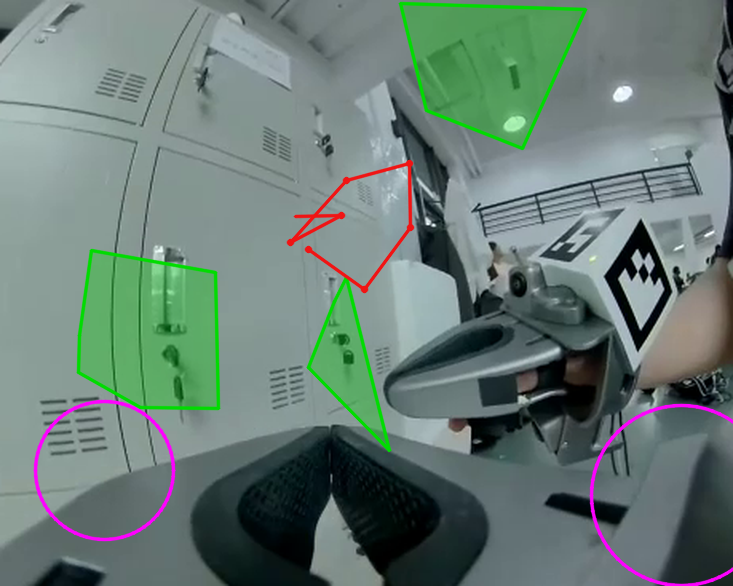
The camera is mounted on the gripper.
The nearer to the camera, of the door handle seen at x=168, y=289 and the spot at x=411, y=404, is the spot at x=411, y=404.
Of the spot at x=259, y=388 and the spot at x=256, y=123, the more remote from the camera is the spot at x=256, y=123.
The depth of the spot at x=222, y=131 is 30.9 cm.
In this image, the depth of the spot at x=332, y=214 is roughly 51.5 cm.
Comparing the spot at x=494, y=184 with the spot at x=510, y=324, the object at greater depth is the spot at x=494, y=184.
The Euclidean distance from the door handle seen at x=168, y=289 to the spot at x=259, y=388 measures 18.4 cm.
